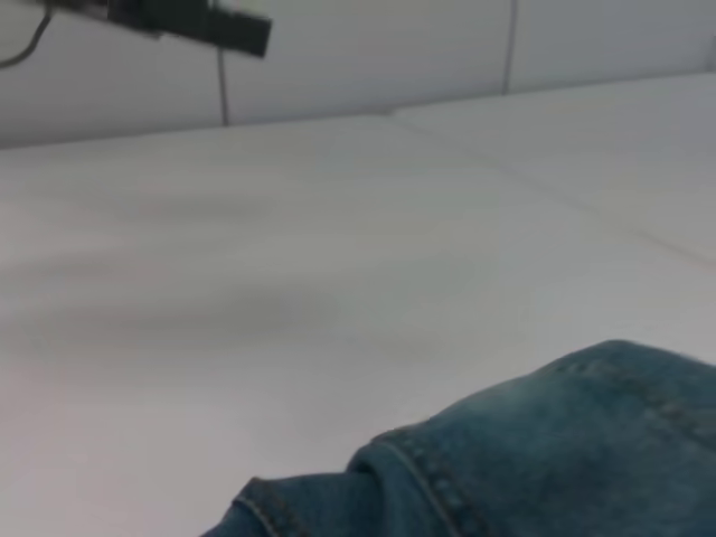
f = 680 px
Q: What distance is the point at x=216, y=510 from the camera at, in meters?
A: 0.267 m.
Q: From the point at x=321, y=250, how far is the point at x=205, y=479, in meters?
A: 0.228 m.
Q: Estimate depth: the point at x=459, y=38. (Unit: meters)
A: 0.866 m.
